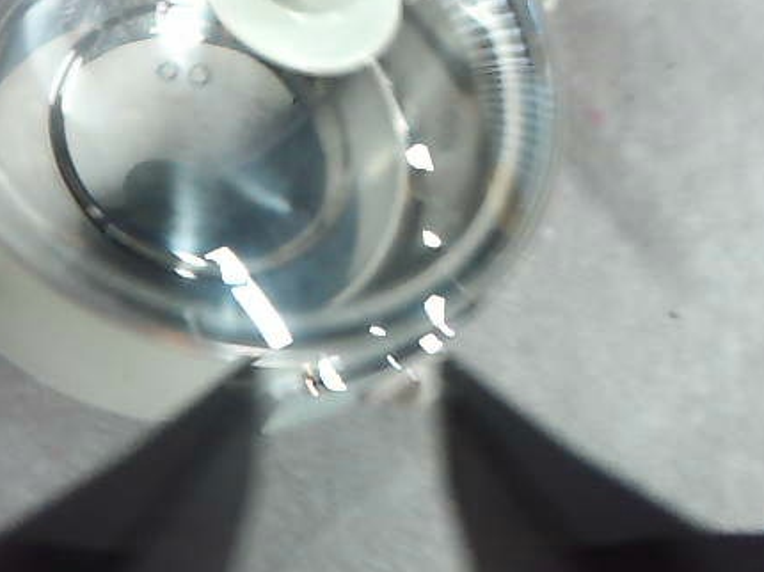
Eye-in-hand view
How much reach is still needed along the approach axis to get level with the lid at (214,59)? 0.287 m
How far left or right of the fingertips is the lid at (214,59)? 0.067 m to the left
